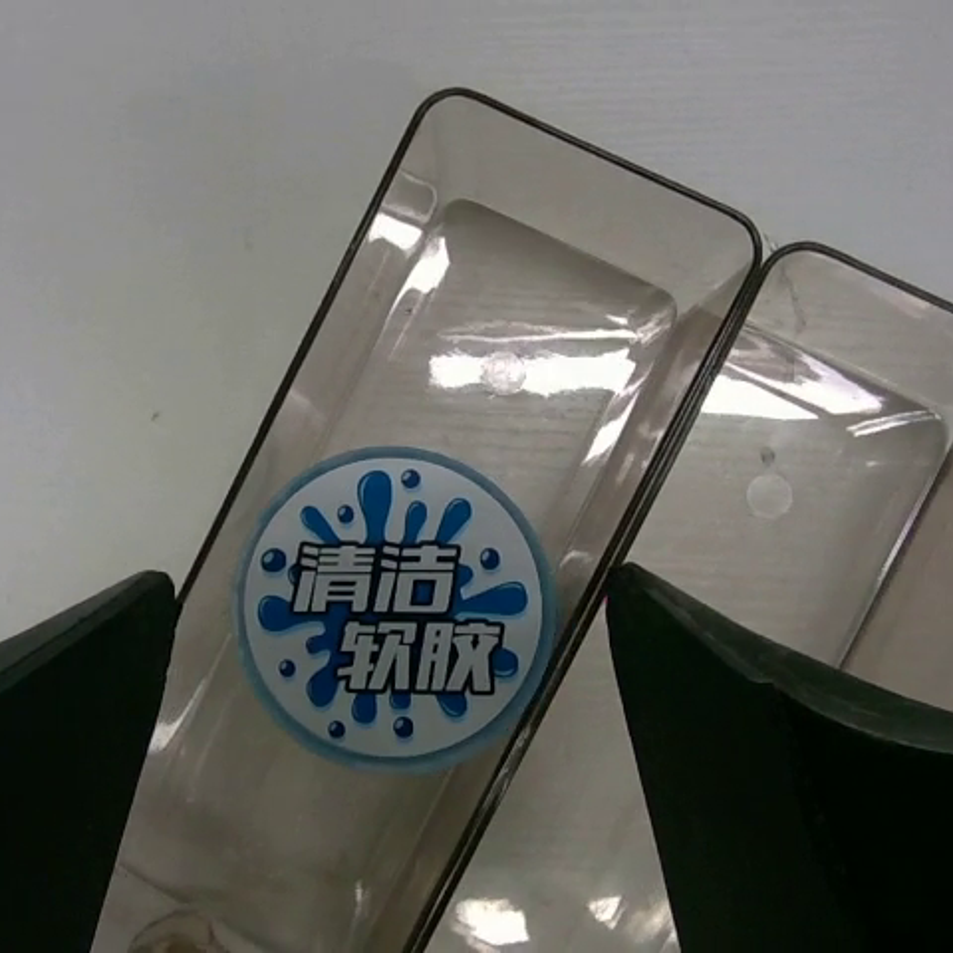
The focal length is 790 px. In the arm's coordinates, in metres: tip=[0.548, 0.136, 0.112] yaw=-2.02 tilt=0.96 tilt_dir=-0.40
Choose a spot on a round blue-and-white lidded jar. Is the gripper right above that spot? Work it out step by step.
Round blue-and-white lidded jar: pixel (396, 604)
Spot straight below the gripper: (389, 583)
Error right in the picture ≈ 0.001 m
Error up in the picture ≈ -0.004 m
Picture right, in the arm's axes = (cos(yaw), sin(yaw)) = (cos(-2.02), sin(-2.02)) = (-0.434, -0.901)
Picture up, in the arm's axes = (-sin(yaw), cos(yaw)) = (0.901, -0.434)
Move = error right × picture right + error up × picture up = 0.001 × (-0.434, -0.901) + (-0.004) × (0.901, -0.434) = (-0.004, 0.001) m
Goal = tip + move = (0.548, 0.136) + (-0.004, 0.001) = (0.544, 0.137) m
Length of the move = √((-0.004)² + 0.001²) = 0.004 m
Lined up (within 0.02 m)? 0.004 < 0.02, so yes
